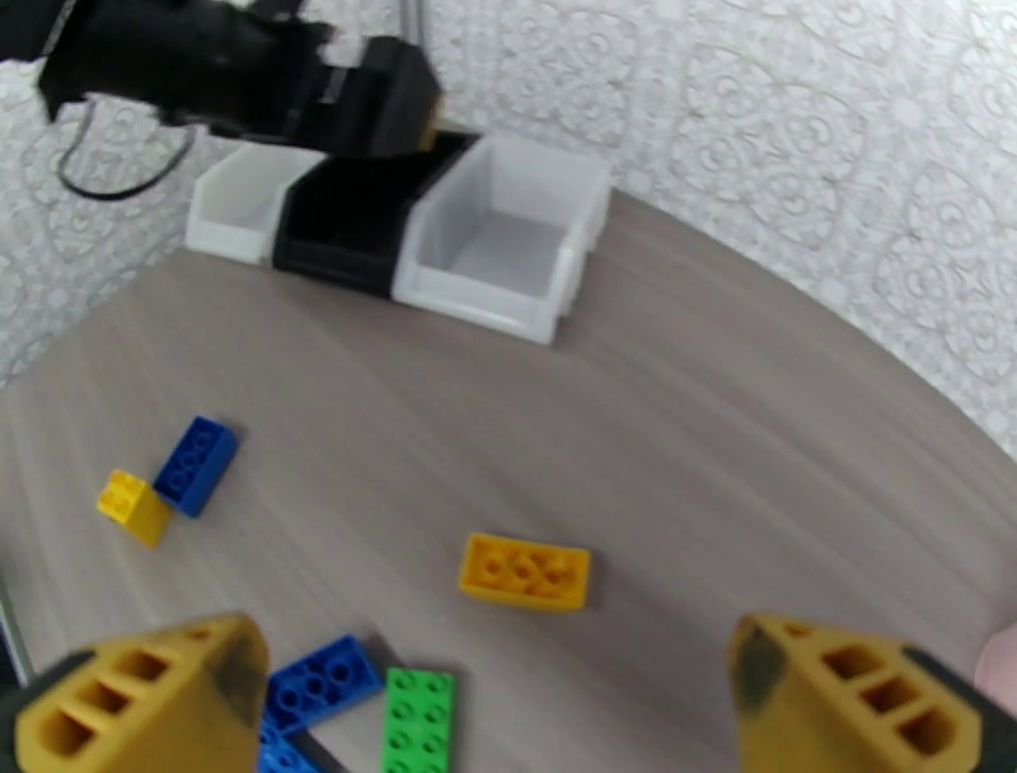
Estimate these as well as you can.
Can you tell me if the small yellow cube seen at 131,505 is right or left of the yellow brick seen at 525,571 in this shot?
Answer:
left
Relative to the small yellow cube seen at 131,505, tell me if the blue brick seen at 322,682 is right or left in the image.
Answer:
right
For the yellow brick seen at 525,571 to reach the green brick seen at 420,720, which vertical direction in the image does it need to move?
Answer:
down
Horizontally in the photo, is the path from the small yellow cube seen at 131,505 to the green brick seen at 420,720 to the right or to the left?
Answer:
right
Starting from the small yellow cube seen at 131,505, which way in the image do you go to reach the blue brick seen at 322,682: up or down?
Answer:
down
